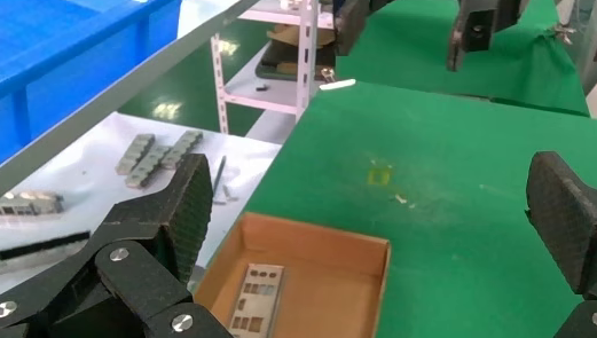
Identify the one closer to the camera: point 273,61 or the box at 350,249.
The box at 350,249

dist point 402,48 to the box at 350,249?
37.5 inches

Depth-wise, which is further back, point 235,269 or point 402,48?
Point 402,48

